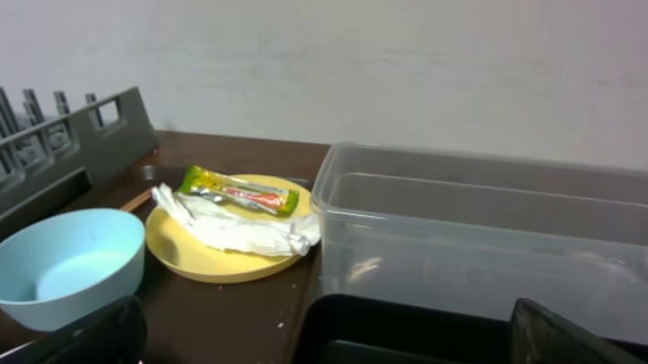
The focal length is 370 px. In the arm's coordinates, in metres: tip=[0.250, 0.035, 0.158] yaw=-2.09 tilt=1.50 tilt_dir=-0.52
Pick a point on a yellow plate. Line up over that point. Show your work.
Yellow plate: at (189, 254)
Going straight down, the gripper lands: below the picture
Gap right in the picture ~ -0.138 m
Gap up in the picture ~ 0.229 m
Picture right, in the arm's axes = (cos(yaw), sin(yaw)) = (cos(-2.09), sin(-2.09)) = (-0.496, -0.868)
Picture up, in the arm's axes = (-sin(yaw), cos(yaw)) = (0.868, -0.496)
Move = gap right * picture right + gap up * picture up = -0.138 * (-0.496, -0.868) + 0.229 * (0.868, -0.496) = (0.267, 0.006) m
Target = tip + move = (0.250, 0.035) + (0.267, 0.006) = (0.517, 0.041) m
Length of the move = sqrt(0.267**2 + 0.006**2) = 0.267 m
Already lined up (within 0.02 m)? 0.267 >= 0.02, so no
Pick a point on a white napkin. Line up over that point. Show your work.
White napkin: at (239, 225)
Going straight down, the gripper lands: below the picture
Gap right in the picture ~ -0.083 m
Gap up in the picture ~ 0.232 m
Picture right, in the arm's axes = (cos(yaw), sin(yaw)) = (cos(-2.09), sin(-2.09)) = (-0.496, -0.868)
Picture up, in the arm's axes = (-sin(yaw), cos(yaw)) = (0.868, -0.496)
Move = gap right * picture right + gap up * picture up = -0.083 * (-0.496, -0.868) + 0.232 * (0.868, -0.496) = (0.243, -0.043) m
Target = tip + move = (0.250, 0.035) + (0.243, -0.043) = (0.493, -0.008) m
Length of the move = sqrt(0.243**2 + (-0.043)**2) = 0.247 m
Already lined up (within 0.02 m)? 0.247 >= 0.02, so no
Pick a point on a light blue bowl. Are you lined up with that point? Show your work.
Light blue bowl: at (64, 266)
Going straight down, the gripper lands: below the picture
Gap right in the picture ~ -0.247 m
Gap up in the picture ~ 0.202 m
Picture right, in the arm's axes = (cos(yaw), sin(yaw)) = (cos(-2.09), sin(-2.09)) = (-0.496, -0.868)
Picture up, in the arm's axes = (-sin(yaw), cos(yaw)) = (0.868, -0.496)
Move = gap right * picture right + gap up * picture up = -0.247 * (-0.496, -0.868) + 0.202 * (0.868, -0.496) = (0.298, 0.114) m
Target = tip + move = (0.250, 0.035) + (0.298, 0.114) = (0.548, 0.149) m
Length of the move = sqrt(0.298**2 + 0.114**2) = 0.319 m
Lined up (within 0.02 m)? 0.319 >= 0.02, so no
